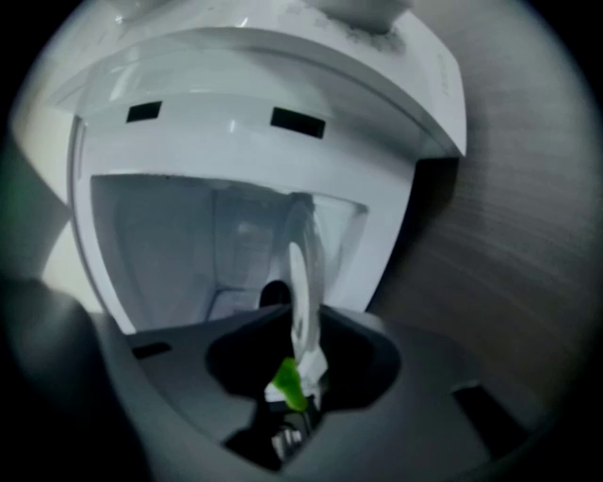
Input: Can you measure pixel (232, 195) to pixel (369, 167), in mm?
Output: 280 mm
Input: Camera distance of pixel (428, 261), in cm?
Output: 7.5 cm
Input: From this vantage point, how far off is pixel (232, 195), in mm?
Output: 270 mm
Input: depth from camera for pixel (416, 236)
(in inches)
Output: 3.4 in
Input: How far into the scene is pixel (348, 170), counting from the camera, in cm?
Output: 6.4 cm
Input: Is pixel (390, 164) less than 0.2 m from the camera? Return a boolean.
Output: true
